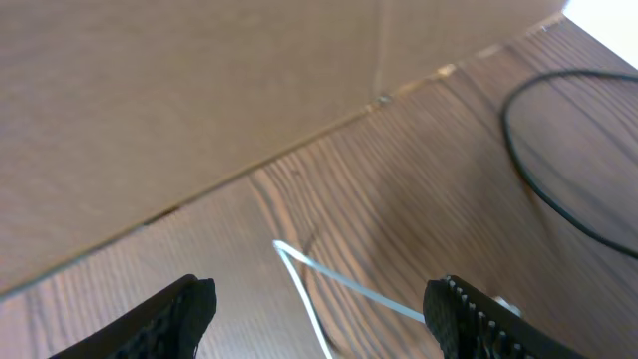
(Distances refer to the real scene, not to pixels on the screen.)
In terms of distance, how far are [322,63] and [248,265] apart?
0.511 feet

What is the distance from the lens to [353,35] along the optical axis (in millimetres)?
210

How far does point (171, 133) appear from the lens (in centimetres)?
20.4

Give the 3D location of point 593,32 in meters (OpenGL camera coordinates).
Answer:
(0.264, 0.143, -0.312)

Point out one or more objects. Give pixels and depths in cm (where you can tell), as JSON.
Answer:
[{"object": "white cable", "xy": [348, 284]}, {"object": "brown cardboard wall", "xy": [179, 90], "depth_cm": 18.0}]

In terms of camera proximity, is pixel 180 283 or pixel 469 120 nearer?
pixel 180 283

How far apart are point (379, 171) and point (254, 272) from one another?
0.13 m

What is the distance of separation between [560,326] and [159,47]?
29.3cm

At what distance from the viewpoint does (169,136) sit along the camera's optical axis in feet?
0.68

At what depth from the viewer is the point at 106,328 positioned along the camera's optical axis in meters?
0.06

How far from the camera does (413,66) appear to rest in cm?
27.4

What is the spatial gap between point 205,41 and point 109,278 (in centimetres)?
19.8

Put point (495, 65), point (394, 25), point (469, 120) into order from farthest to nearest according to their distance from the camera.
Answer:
1. point (495, 65)
2. point (469, 120)
3. point (394, 25)

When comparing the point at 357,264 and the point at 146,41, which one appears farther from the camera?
the point at 357,264

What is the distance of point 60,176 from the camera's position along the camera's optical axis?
0.19 m

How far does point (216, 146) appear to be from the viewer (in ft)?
0.77

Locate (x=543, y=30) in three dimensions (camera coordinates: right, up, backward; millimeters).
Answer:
(223, 150, -321)

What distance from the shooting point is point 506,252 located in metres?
0.23
